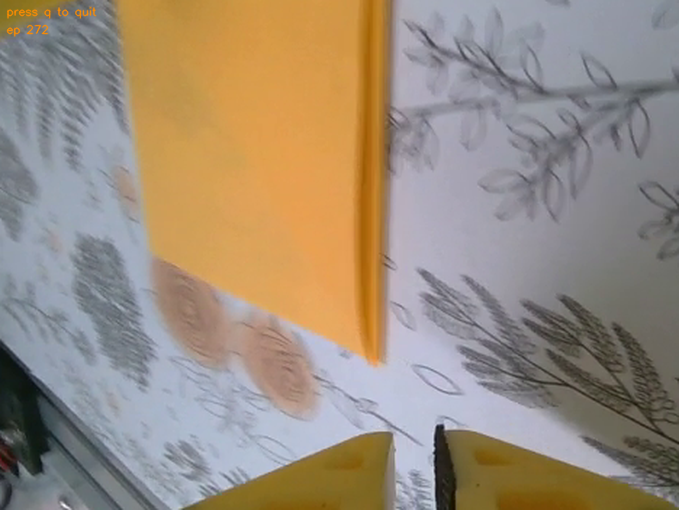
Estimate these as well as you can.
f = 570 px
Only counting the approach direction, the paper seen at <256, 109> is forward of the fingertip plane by 5.8 cm.
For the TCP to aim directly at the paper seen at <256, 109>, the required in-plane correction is 3.6 cm to the left and 4.4 cm up.
